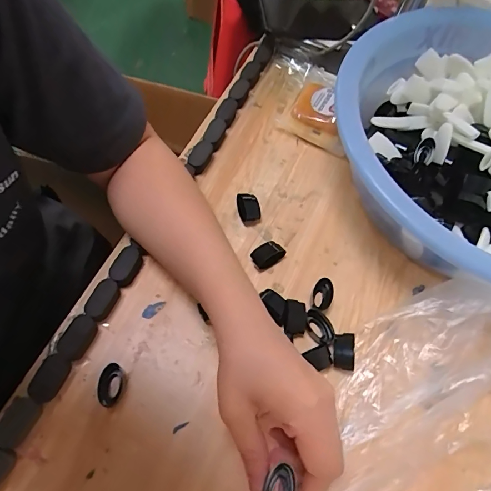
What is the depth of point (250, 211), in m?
0.403
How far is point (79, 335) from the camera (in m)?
0.324
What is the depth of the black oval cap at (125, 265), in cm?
37.1
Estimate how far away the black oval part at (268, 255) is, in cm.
39.3
